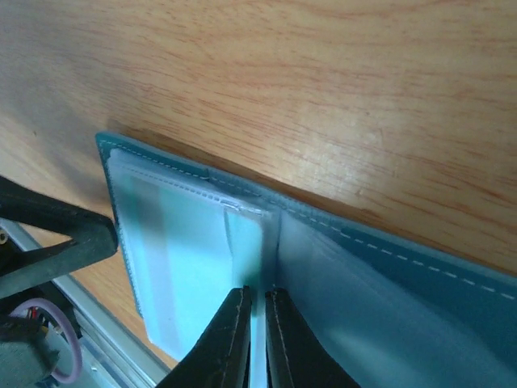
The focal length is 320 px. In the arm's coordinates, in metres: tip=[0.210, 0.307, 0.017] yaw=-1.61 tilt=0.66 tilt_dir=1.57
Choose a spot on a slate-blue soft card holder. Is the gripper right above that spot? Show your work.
Slate-blue soft card holder: at (408, 314)
Going straight down, the gripper lands at: (258, 304)
Offset right in the image ≈ 0.038 m
Offset up in the image ≈ 0.020 m (measured in the arm's xy plane; from this camera angle, the point appears below the landing spot)
Image right, in the arm's axes = (cos(yaw), sin(yaw)) = (cos(-1.61), sin(-1.61)) = (-0.039, -0.999)
Image up, in the arm's axes = (-sin(yaw), cos(yaw)) = (0.999, -0.039)
Move = offset right * image right + offset up * image up = 0.038 * (-0.039, -0.999) + 0.020 * (0.999, -0.039) = (0.018, -0.039) m
Target = tip + move = (0.210, 0.307) + (0.018, -0.039) = (0.228, 0.268) m
Length of the move = sqrt(0.018^2 + (-0.039)^2) = 0.043 m
Lined up (within 0.02 m)? 0.043 >= 0.02, so no
